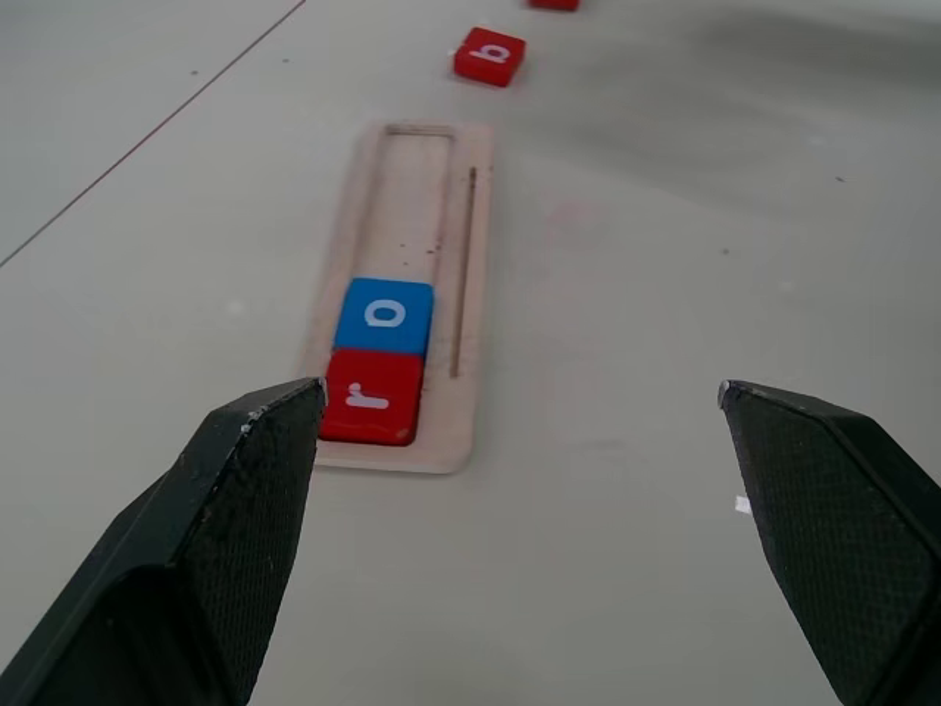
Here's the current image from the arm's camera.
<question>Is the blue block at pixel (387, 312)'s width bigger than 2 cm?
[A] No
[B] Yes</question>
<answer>[B] Yes</answer>
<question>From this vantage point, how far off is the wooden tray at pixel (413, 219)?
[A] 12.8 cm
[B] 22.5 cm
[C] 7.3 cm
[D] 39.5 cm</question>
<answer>[B] 22.5 cm</answer>
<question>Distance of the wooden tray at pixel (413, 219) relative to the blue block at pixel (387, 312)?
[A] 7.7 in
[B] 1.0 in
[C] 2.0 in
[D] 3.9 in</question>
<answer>[C] 2.0 in</answer>
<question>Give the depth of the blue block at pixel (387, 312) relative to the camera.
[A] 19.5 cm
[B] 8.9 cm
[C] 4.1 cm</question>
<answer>[A] 19.5 cm</answer>
